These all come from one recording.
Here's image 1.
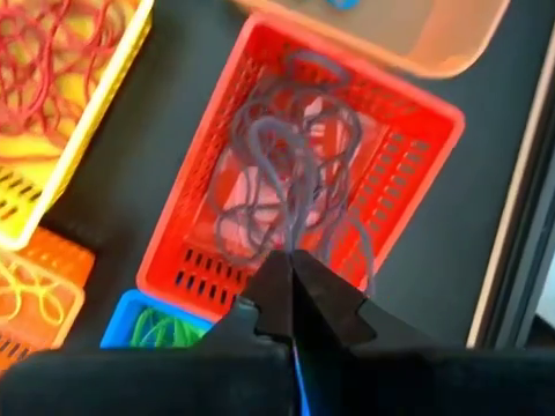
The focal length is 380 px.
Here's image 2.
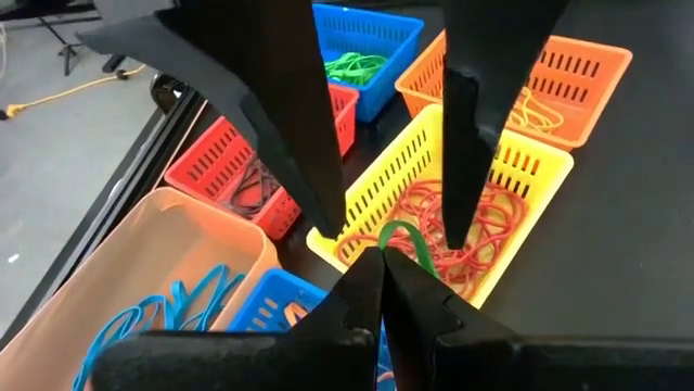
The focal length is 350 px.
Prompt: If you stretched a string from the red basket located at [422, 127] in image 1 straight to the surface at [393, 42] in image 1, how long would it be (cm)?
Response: Just about 5.8 cm.

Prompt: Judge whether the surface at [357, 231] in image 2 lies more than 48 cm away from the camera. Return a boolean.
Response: false

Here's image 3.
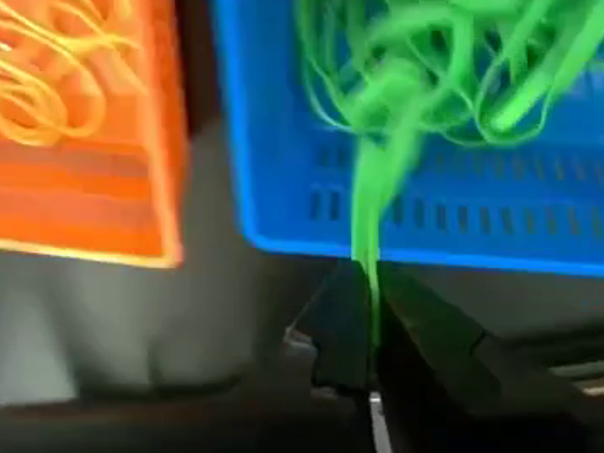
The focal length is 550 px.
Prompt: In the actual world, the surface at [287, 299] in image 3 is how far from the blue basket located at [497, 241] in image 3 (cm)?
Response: Estimated: 12.4 cm.

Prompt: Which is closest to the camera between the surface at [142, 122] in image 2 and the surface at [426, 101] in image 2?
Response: Should be the surface at [426, 101] in image 2.

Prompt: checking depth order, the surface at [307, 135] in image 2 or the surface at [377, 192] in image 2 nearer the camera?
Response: the surface at [307, 135] in image 2

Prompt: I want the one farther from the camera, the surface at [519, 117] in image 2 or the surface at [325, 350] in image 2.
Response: Looks like the surface at [519, 117] in image 2.

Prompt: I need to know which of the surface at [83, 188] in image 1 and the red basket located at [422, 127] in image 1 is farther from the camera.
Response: The farther one is the surface at [83, 188] in image 1.

